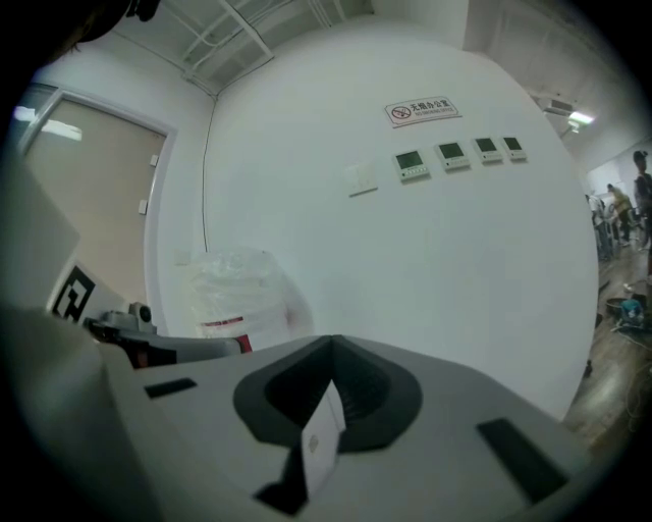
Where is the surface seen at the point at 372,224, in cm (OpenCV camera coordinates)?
(10.6, -8.8, 37.3)

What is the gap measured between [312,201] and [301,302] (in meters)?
0.299

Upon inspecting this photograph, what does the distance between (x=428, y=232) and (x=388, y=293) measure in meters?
0.173

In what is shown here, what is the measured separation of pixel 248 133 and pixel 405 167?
756 millimetres

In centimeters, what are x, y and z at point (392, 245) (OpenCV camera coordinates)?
(15.1, -3.6, 35.5)

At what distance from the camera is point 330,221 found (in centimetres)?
41.3

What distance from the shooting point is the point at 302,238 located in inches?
17.45

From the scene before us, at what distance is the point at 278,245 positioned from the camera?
0.471 m

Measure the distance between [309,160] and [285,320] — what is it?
49.7cm

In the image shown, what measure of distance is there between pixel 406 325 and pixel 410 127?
531 mm

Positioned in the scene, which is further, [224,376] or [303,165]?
[303,165]

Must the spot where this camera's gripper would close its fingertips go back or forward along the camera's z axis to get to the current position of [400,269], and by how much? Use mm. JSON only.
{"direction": "forward", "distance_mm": 240}

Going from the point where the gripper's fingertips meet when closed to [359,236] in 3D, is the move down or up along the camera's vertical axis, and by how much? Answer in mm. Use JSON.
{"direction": "up", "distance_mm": 114}

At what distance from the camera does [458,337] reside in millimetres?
286

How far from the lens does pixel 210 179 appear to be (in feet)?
2.182

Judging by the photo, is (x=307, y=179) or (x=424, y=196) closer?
(x=424, y=196)

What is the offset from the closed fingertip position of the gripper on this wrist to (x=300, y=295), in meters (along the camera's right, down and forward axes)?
(-0.082, 0.051, 0.334)

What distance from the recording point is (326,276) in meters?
0.414

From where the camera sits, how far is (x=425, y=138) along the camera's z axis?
0.307 m

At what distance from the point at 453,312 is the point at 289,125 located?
0.807 m

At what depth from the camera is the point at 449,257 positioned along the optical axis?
11.92 inches

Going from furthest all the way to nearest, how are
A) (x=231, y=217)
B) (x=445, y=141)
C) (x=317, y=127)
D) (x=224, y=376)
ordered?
1. (x=231, y=217)
2. (x=317, y=127)
3. (x=445, y=141)
4. (x=224, y=376)

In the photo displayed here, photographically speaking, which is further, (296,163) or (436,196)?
(296,163)

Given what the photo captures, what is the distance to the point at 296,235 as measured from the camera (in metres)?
0.449

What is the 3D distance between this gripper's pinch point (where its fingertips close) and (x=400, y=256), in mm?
304

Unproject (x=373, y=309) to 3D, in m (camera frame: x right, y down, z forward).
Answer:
(0.108, 0.125, 0.368)

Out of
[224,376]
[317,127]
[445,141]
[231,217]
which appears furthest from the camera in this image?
[231,217]
